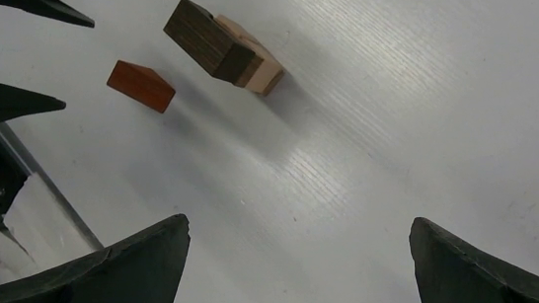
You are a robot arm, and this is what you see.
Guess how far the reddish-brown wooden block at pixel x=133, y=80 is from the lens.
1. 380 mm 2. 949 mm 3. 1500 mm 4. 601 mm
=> 1
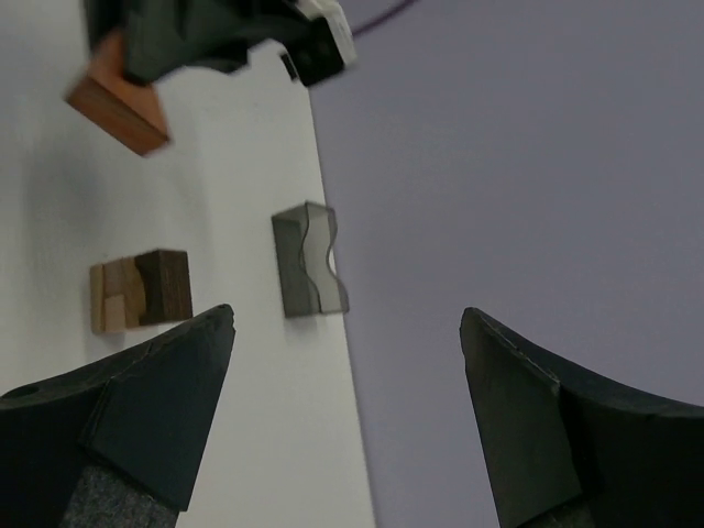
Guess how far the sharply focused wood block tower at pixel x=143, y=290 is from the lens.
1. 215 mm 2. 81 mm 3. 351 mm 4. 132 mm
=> 3
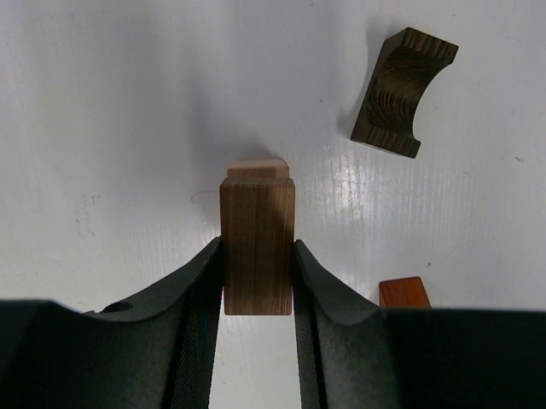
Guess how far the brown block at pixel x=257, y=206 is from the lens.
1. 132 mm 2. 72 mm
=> 1
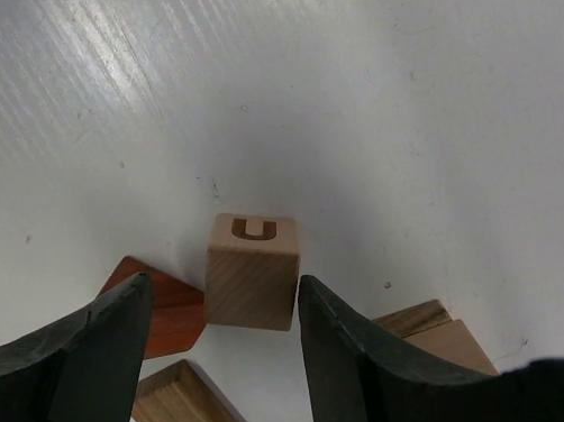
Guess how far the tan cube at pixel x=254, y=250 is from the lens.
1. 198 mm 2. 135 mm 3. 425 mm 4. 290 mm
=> 2
